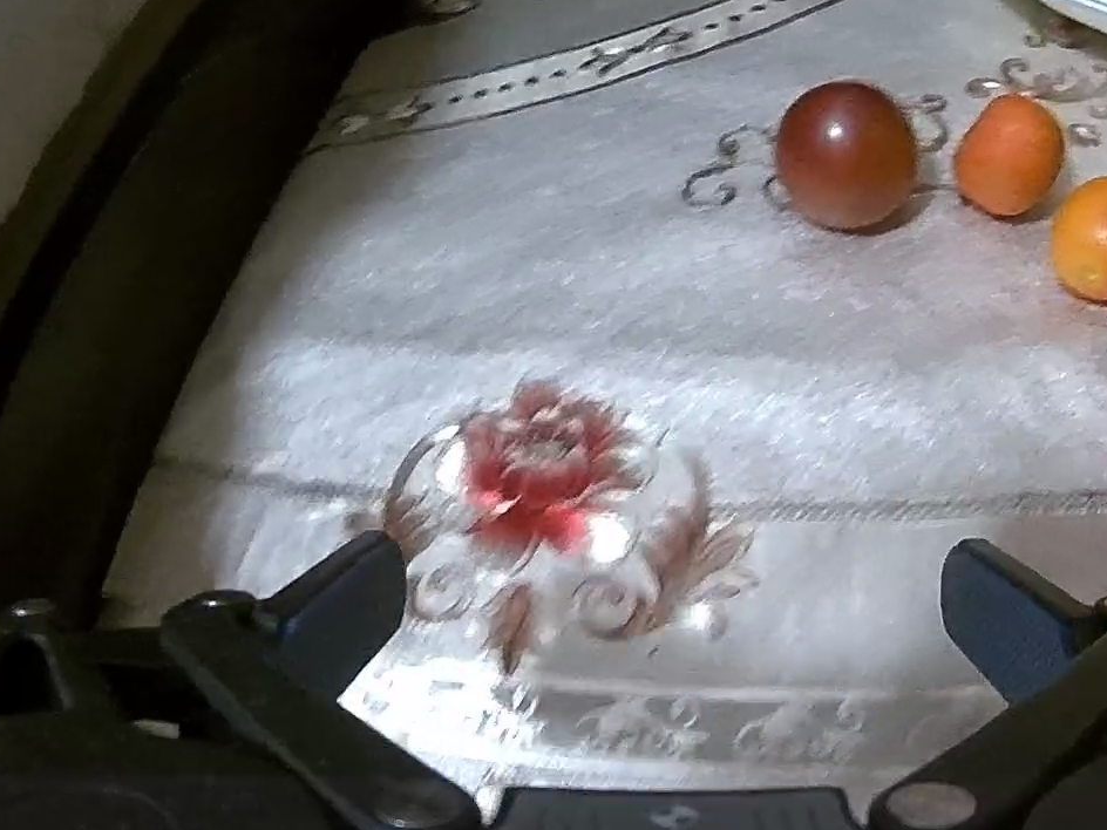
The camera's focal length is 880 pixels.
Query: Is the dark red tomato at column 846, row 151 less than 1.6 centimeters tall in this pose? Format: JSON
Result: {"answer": false}
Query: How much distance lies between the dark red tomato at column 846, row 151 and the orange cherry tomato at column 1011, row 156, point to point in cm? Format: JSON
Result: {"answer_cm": 4.6}
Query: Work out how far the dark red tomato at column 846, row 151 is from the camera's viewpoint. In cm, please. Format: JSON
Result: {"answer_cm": 22.5}
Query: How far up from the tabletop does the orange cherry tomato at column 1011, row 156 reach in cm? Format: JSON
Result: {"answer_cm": 3.1}
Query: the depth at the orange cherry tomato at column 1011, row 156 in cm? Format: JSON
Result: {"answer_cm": 22.1}
